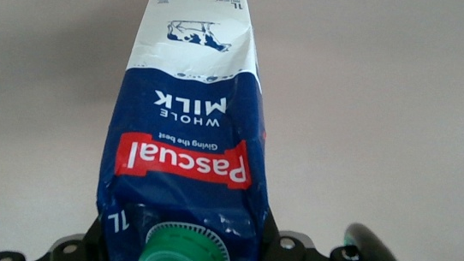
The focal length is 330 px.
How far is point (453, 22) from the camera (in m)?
0.379
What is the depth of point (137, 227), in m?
0.117
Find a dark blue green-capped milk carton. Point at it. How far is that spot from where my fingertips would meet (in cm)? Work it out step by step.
Where the fingertips would meet: at (187, 210), depth: about 16.4 cm
Dark blue green-capped milk carton: at (183, 199), depth: about 11.6 cm
Forward = object depth - fingertip depth = 11.6 - 16.4 = -4.8 cm
Right of the fingertips: about 0.2 cm
Down from the fingertips: about -2.1 cm
Straight-line distance = sqrt(forward^2 + right^2 + down^2) = sqrt((-4.8)^2 + 0.2^2 + (-2.1)^2) = 5.2 cm
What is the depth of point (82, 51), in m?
0.389
